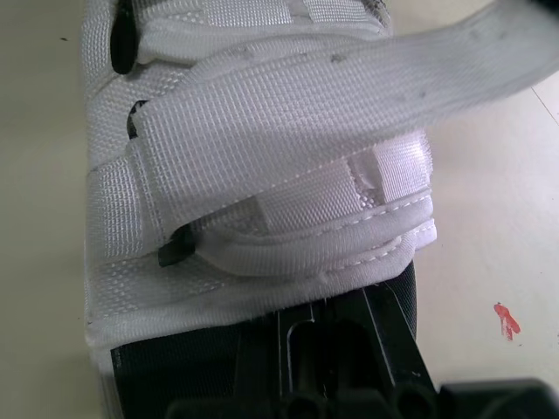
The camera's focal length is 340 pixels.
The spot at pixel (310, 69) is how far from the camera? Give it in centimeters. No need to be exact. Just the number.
6
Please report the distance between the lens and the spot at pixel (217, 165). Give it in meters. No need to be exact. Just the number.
0.06
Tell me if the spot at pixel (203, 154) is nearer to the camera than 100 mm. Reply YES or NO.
YES
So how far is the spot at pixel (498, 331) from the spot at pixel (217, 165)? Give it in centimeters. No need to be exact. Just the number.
15
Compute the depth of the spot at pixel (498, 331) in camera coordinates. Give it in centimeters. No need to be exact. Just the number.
15
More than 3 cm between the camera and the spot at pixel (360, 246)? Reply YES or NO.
YES
